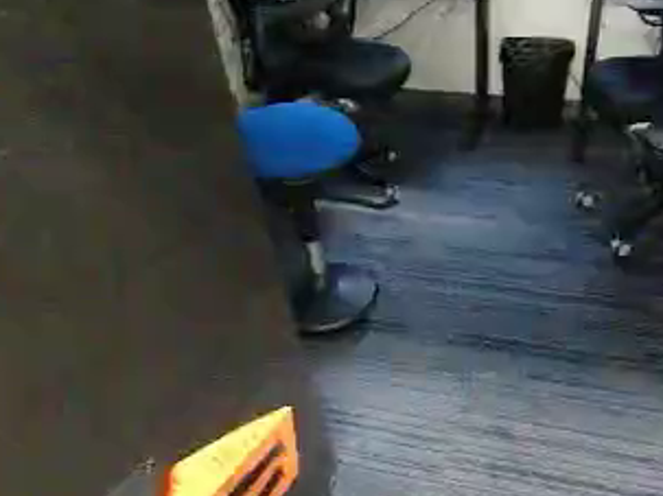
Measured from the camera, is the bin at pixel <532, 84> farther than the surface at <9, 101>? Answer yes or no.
Yes.
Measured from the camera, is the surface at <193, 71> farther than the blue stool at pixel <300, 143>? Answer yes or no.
No.
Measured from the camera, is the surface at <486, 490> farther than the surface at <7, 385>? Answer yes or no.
Yes.
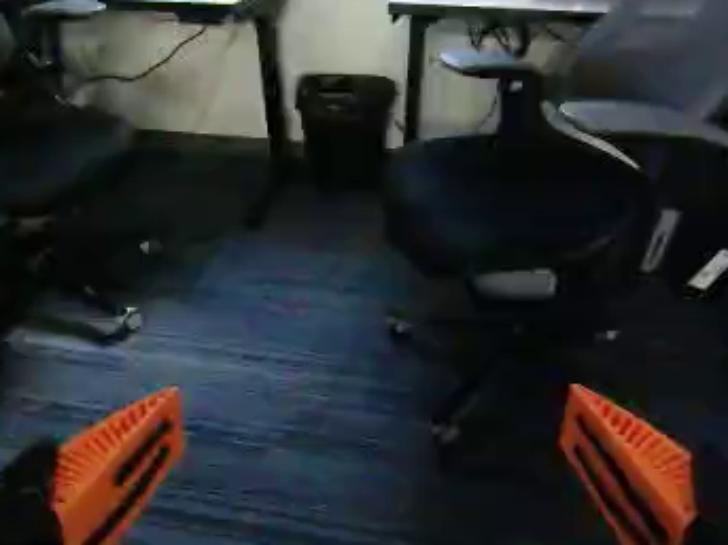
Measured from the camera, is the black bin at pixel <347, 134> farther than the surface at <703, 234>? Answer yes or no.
Yes.
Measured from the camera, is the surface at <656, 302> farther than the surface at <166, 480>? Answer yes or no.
Yes.
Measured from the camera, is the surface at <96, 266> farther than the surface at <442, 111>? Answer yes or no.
No.
